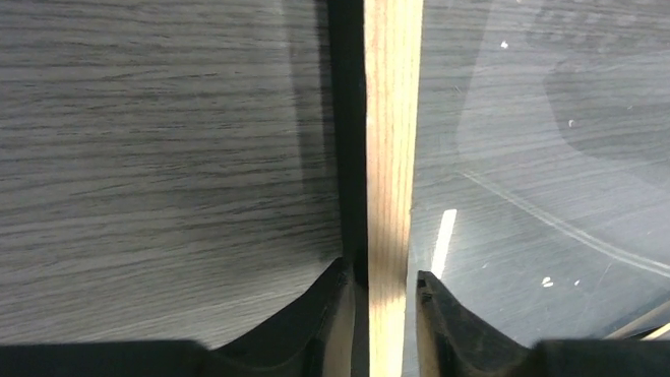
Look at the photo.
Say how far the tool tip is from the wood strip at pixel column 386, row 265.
I'd put it at 3 millimeters.
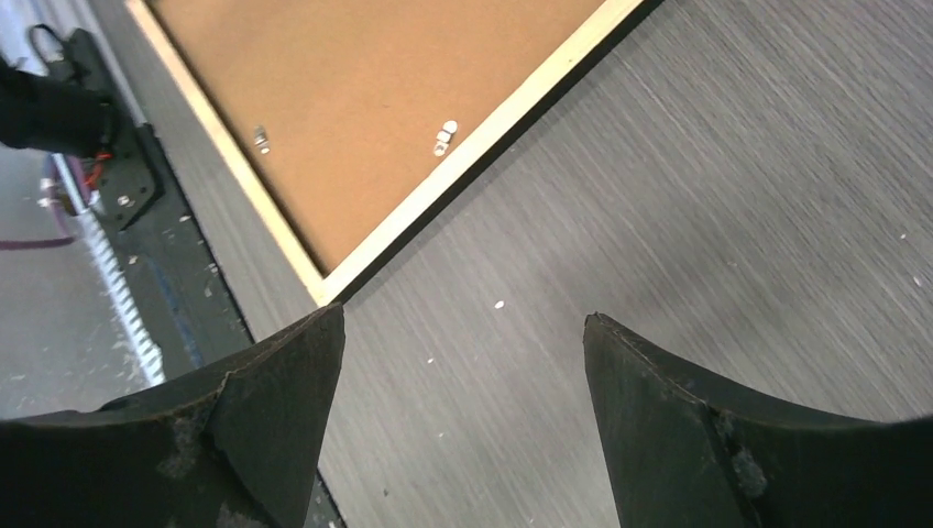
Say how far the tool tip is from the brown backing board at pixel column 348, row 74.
I'd put it at 249 millimeters.
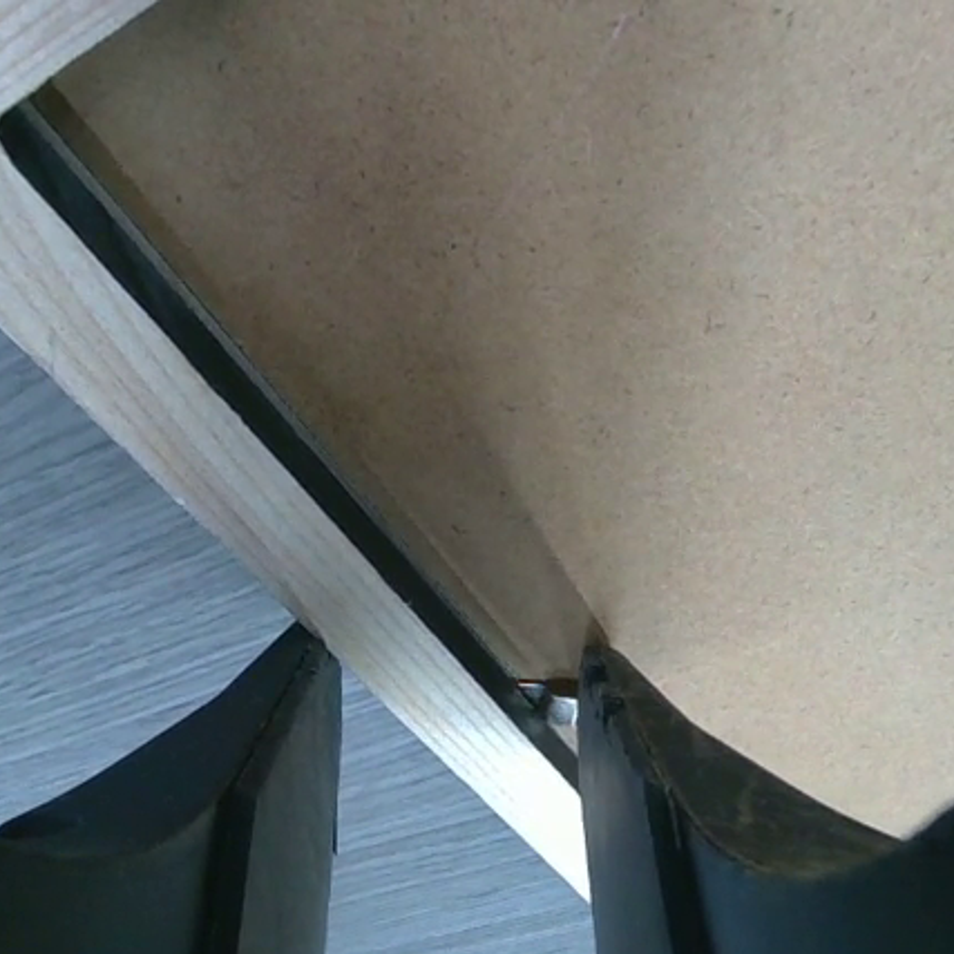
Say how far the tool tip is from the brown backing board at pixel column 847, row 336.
I'd put it at 72 millimeters.
